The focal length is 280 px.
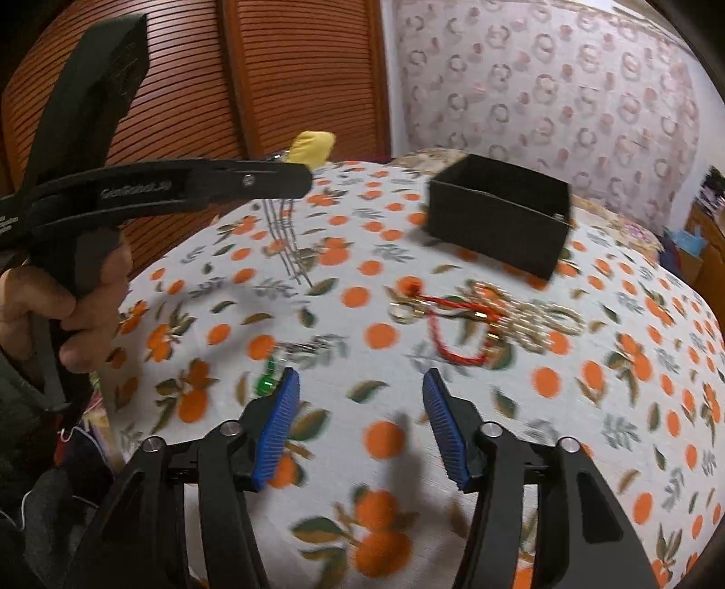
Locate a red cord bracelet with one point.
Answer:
(453, 335)

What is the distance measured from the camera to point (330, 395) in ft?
0.494

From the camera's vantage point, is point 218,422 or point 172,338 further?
point 172,338

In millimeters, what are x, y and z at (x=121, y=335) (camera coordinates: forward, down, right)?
(196, 28, -232)

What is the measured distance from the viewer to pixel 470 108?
1.531 meters

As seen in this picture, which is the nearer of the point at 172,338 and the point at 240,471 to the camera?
the point at 240,471

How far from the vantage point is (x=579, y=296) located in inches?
7.23

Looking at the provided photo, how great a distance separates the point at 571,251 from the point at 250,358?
312mm

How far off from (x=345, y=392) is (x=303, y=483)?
0.185 feet

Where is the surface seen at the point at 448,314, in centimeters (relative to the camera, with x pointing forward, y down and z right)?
(18.5, 0.6, 6.0)

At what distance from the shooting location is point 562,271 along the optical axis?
207 millimetres

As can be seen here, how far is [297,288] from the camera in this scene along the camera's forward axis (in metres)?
0.216

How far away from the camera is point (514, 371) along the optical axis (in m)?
0.148

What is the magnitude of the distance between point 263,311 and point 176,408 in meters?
0.098

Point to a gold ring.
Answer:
(403,313)

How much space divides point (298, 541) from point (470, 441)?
95 millimetres

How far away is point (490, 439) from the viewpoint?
0.069 meters

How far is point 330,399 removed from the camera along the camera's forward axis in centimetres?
14.9

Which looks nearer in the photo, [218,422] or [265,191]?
[265,191]
